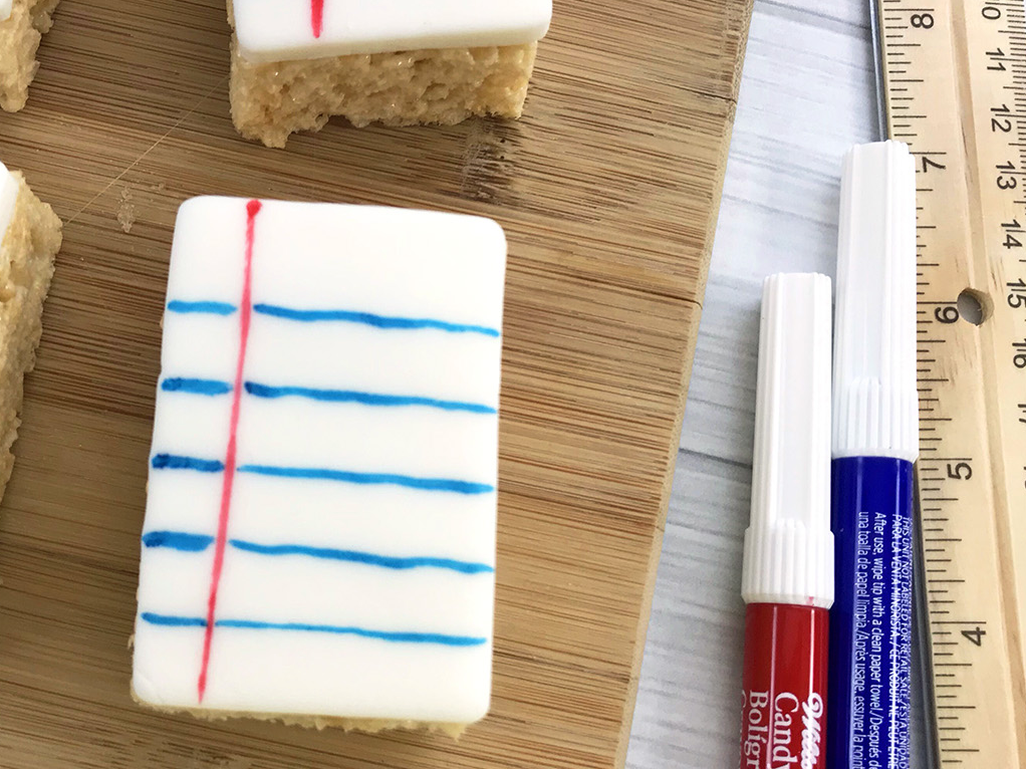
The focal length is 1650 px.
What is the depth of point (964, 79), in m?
0.280
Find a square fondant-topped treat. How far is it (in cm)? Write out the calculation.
Pixel: (324, 469)
Opposite edges: (306, 722), (342, 207)
Span in pixels = √((342 − 306)² + (722 − 207)²) = 516 px
Actual span ≈ 7.3 cm
Distance = focal length × actual span ÷ span in pixels = 1650 × 7.3 ÷ 516 = 23.3 cm
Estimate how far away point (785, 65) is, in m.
0.288
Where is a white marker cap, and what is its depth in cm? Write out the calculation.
Pixel: (792, 449)
Opposite edges: (786, 602), (795, 274)
Span in pixels = √((795 − 786)² + (602 − 274)²) = 328 px
Actual span ≈ 5.0 cm
Distance = focal length × actual span ÷ span in pixels = 1650 × 5.0 ÷ 328 = 25.2 cm
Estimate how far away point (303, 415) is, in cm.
23.4
